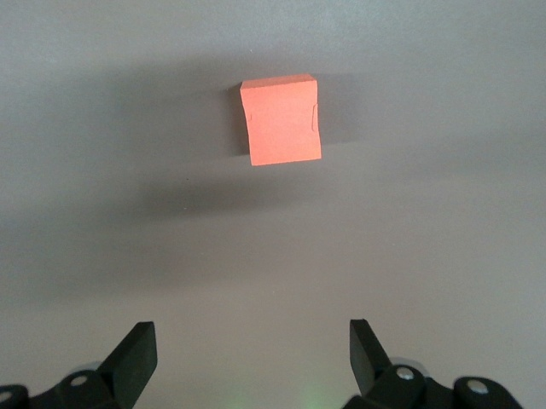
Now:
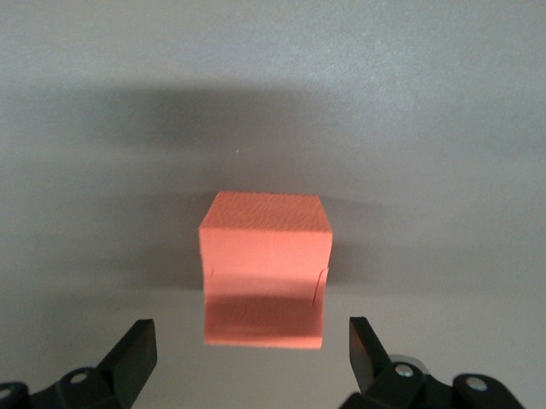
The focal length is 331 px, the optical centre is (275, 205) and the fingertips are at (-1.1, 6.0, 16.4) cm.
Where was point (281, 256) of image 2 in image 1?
[290, 102]
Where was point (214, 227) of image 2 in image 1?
[248, 88]
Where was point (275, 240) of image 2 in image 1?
[284, 90]
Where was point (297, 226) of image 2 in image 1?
[295, 80]
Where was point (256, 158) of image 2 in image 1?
[264, 53]
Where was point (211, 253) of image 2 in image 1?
[248, 104]
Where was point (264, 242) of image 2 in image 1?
[278, 92]
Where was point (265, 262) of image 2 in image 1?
[282, 107]
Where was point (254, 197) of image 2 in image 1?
[267, 78]
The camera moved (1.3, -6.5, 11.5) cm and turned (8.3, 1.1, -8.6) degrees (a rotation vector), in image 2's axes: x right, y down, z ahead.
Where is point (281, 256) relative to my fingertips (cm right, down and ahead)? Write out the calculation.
Match in image 1: (290, 102)
Lens distortion: small
With the camera's turn undone = (290, 102) rotated by (-8.3, -1.1, 8.6) degrees = (294, 155)
Parallax in y = 155 − 256 = -101 px
Pixels from centre = 155 − 205 = -50 px
Depth = (focal length × move down − pixels from centre × move ahead) / parallax = (331 × (-6.5) − (-50) × 11.5) / (-101) = (-2151.5 − (-575)) / (-101) = -1576.5 / (-101) = 15.6 cm
Right of the camera = (x − centre x) × depth / focal length = (281 − 275) × 15.6 / 331 = 0.3 cm
Down from the camera = (y − centre y) × depth / focal length = (256 − 205) × 15.6 / 331 = 2.4 cm
From the fingertips = (right, down, depth) − fingertips = (0.3, 2.4, 15.6) − (-1.1, 6.0, 16.4) = (1.4, -3.6, -0.8) cm
Between the fingers? no
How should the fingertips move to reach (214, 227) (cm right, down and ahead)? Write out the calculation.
Match in image 1: (248, 88)
Lens distortion: small
With the camera's turn undone = (248, 88) rotated by (-8.3, -1.1, 8.6) degrees = (256, 136)
Parallax in y = 136 − 227 = -91 px
Pixels from centre = 136 − 205 = -69 px
Depth = (focal length × move down − pixels from centre × move ahead) / parallax = (331 × (-6.5) − (-69) × 11.5) / (-91) = (-2151.5 − (-793.5)) / (-91) = -1358 / (-91) = 14.9 cm
Right of the camera = (x − centre x) × depth / focal length = (214 − 275) × 14.9 / 331 = -2.7 cm
Down from the camera = (y − centre y) × depth / focal length = (227 − 205) × 14.9 / 331 = 1.0 cm
From the fingertips = (right, down, depth) − fingertips = (-2.7, 1.0, 14.9) − (-1.1, 6.0, 16.4) = (-1.6, -5.0, -1.5) cm
Between the fingers? no
